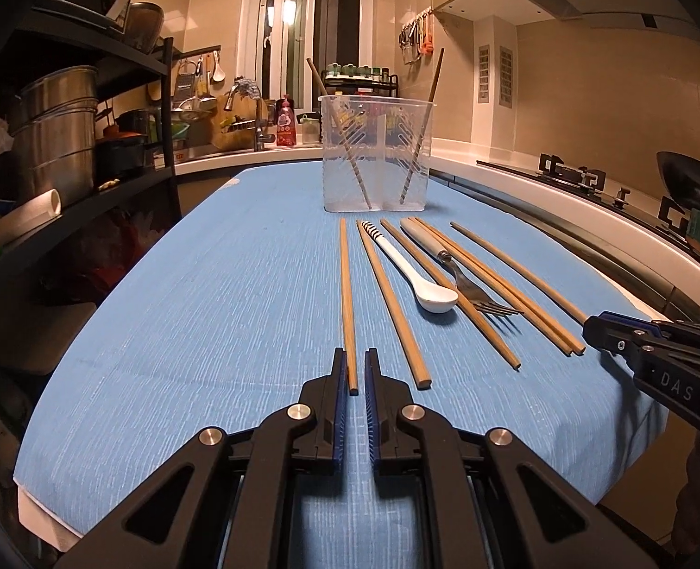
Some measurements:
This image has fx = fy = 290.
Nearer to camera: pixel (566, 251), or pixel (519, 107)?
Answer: pixel (566, 251)
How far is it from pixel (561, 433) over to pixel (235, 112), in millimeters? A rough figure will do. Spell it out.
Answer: one thousand four hundred thirty-eight millimetres
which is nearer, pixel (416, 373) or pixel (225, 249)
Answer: pixel (416, 373)
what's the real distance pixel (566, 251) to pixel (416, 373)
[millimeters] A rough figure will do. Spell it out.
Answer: two hundred ninety-one millimetres
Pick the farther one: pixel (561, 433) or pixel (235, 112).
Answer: pixel (235, 112)
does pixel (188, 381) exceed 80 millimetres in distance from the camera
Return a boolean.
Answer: true
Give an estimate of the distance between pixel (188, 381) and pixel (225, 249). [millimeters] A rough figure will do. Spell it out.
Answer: one hundred sixty-seven millimetres
